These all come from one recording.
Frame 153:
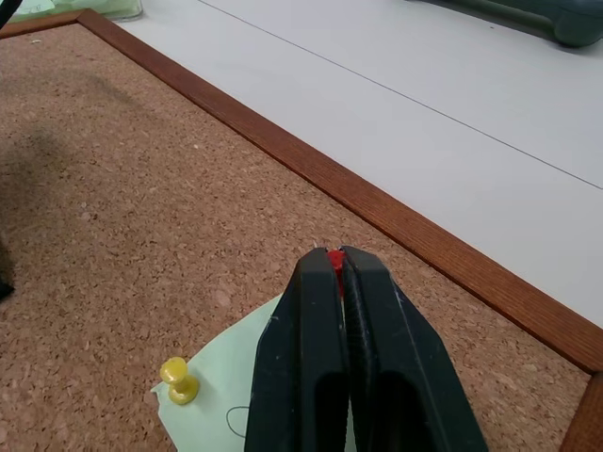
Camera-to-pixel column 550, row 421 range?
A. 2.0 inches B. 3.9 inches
B
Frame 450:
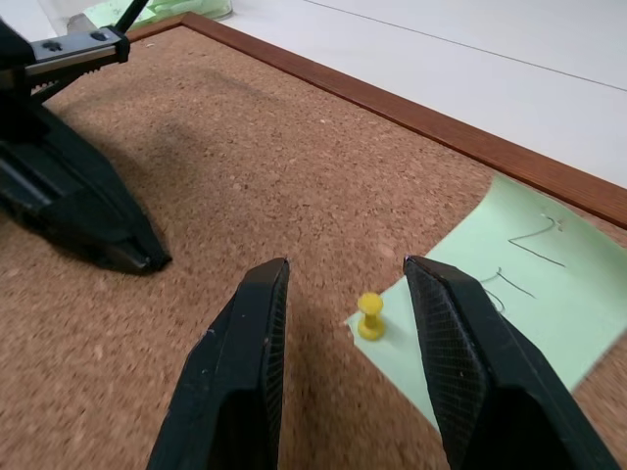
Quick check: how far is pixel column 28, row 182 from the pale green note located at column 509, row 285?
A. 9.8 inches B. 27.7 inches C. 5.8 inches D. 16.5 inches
C
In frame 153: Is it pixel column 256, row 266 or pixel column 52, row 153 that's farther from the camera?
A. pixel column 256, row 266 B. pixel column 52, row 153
B
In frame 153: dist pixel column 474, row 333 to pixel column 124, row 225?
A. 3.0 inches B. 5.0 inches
B
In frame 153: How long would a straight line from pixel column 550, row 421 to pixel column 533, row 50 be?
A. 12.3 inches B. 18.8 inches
A
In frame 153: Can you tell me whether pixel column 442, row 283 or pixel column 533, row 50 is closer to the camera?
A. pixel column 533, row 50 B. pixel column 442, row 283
B
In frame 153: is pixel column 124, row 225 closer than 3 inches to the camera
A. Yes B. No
B
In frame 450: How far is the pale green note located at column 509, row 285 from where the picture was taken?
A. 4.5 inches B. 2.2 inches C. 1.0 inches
A
